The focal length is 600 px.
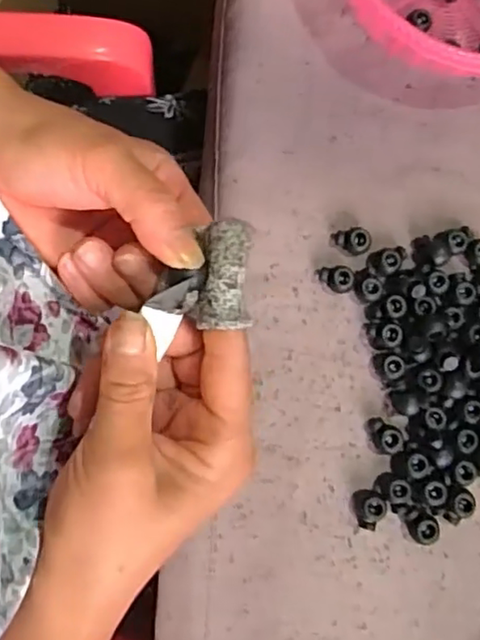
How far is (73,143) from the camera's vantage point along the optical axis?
0.755 ft

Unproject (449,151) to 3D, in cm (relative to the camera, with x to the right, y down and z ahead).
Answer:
(12.9, -10.7, 37.5)

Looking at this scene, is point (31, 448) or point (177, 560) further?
point (177, 560)

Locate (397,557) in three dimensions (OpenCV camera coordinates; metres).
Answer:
(0.082, 0.123, 0.348)

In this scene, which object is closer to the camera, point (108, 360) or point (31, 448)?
point (108, 360)

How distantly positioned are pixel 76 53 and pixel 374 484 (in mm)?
325

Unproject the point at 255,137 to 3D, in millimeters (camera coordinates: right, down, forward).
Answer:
(9, -112, 357)

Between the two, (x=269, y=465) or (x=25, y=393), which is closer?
(x=25, y=393)

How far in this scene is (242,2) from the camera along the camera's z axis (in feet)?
1.178

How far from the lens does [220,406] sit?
24.1cm

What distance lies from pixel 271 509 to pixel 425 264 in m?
0.161

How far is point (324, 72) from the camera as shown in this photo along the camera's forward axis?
0.368 m

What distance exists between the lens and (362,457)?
0.350 m

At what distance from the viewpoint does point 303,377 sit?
348mm

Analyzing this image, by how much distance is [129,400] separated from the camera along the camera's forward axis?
0.227 metres

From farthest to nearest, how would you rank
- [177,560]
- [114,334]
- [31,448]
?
[177,560] > [31,448] > [114,334]

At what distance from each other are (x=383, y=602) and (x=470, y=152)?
263mm

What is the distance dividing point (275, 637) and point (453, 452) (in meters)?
0.134

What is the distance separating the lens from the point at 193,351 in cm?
25.9

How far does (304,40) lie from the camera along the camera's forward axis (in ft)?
1.201

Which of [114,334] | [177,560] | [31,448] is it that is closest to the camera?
[114,334]

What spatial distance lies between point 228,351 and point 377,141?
0.649ft

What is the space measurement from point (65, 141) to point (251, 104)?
0.162 metres
